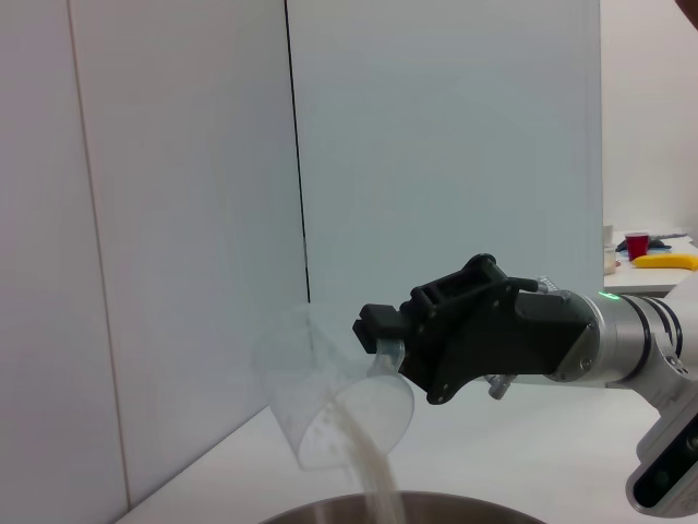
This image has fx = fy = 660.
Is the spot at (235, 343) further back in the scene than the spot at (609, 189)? No
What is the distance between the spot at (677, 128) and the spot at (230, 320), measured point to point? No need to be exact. 223 centimeters
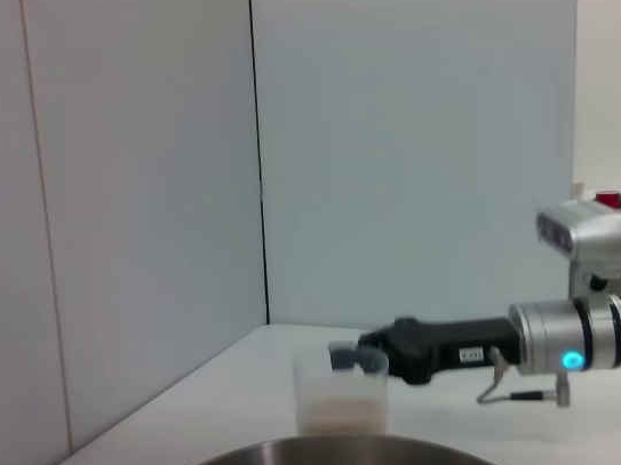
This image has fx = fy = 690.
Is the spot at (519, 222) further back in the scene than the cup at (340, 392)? Yes
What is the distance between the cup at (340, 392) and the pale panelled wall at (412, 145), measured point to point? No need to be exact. 44 centimeters
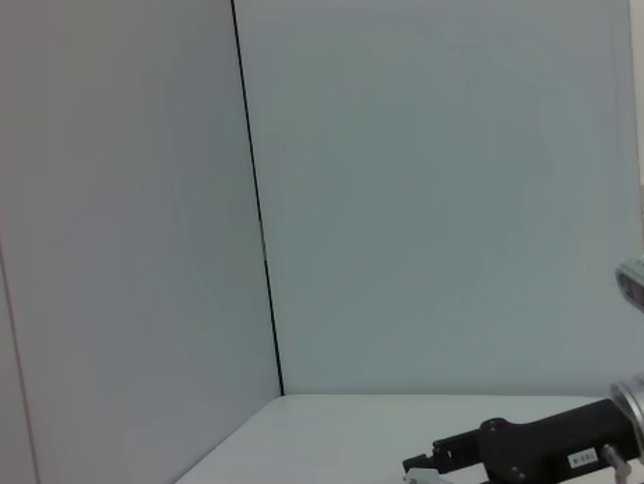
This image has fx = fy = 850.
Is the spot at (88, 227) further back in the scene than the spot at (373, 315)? No
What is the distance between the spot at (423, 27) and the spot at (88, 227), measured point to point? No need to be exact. 39 centimeters
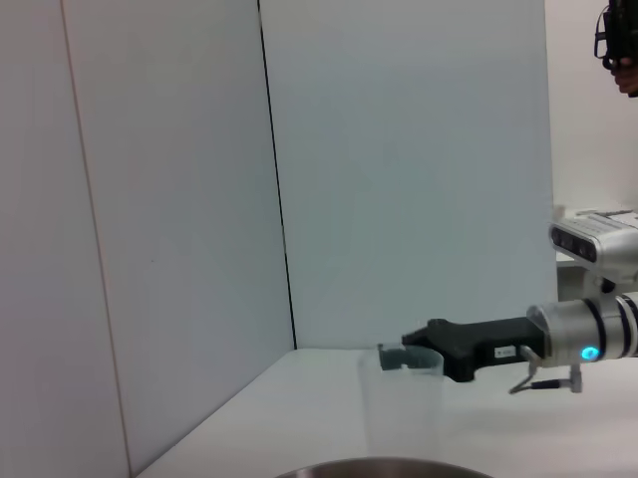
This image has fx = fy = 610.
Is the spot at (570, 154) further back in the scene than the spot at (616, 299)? Yes
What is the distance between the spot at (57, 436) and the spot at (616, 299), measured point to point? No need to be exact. 50 centimeters
